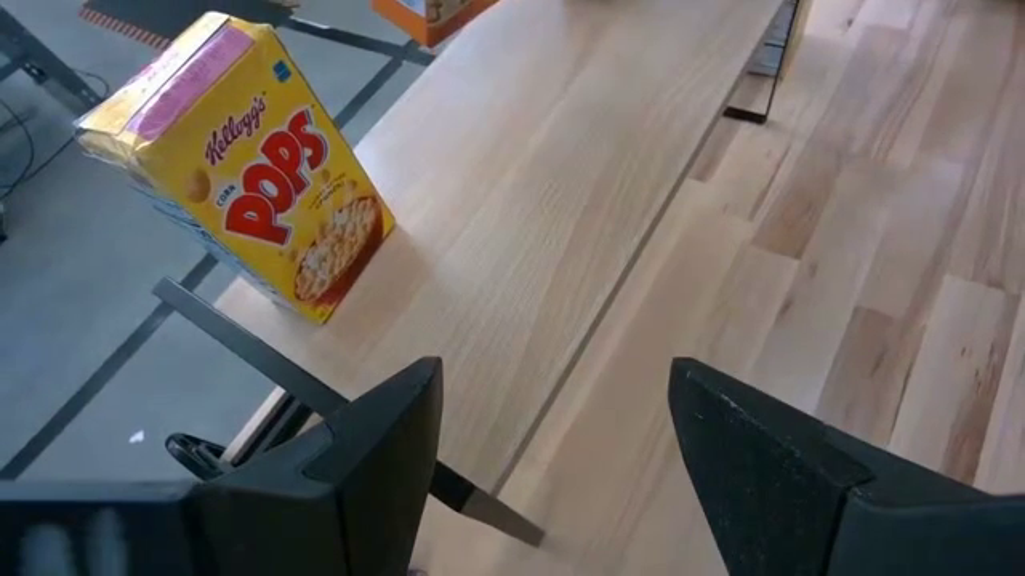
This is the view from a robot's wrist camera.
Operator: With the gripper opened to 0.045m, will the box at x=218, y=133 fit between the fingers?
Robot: nope
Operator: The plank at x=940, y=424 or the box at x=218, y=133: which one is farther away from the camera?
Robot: the plank
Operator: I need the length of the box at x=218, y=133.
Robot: ~0.125m
